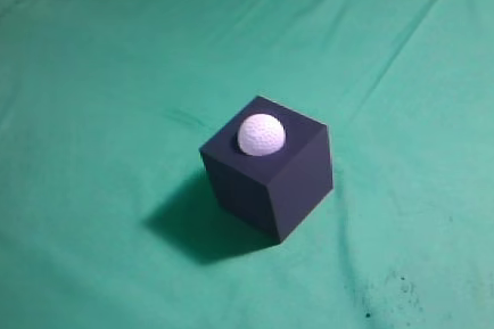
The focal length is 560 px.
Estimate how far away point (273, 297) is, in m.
0.48
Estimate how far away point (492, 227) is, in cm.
47.9
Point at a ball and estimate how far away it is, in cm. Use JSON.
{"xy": [263, 134], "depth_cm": 46.5}
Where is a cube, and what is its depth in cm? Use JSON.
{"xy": [277, 177], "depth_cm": 45.2}
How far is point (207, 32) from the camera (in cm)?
74.5
